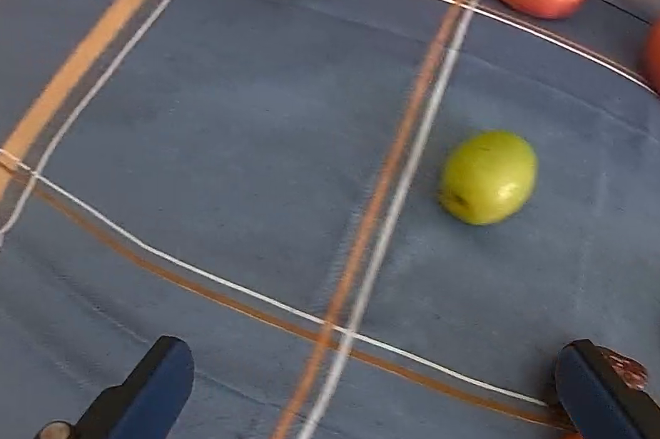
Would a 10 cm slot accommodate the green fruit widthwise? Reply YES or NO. YES
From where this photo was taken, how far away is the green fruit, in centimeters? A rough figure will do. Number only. 18
